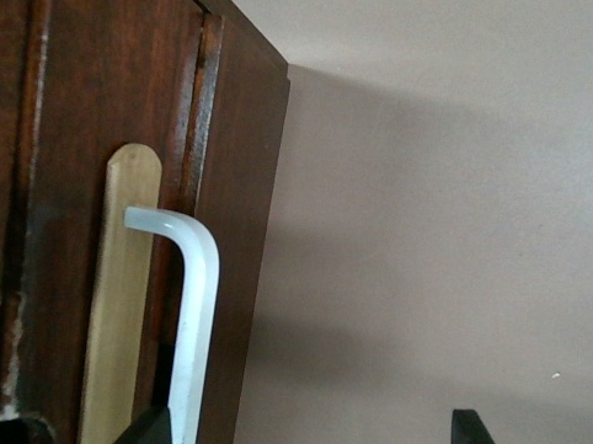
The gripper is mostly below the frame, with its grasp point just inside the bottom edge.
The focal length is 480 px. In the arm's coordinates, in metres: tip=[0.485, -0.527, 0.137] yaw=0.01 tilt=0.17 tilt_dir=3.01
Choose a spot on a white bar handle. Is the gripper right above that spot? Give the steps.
White bar handle: pixel (196, 242)
Where the gripper would land: (363, 335)
Offset right in the picture ≈ -0.034 m
Offset up in the picture ≈ 0.066 m
Picture right, in the arm's axes = (cos(yaw), sin(yaw)) = (cos(0.01), sin(0.01)) = (1.000, 0.010)
Picture up, in the arm's axes = (-sin(yaw), cos(yaw)) = (-0.010, 1.000)
Move = offset right × picture right + offset up × picture up = -0.034 × (1.000, 0.010) + 0.066 × (-0.010, 1.000) = (-0.035, 0.066) m
New position = tip + move = (0.485, -0.527) + (-0.035, 0.066) = (0.450, -0.461) m
Distance to move = √((-0.035)² + 0.066²) = 0.075 m
Lined up (within 0.02 m)? 0.075 ≥ 0.02, so no
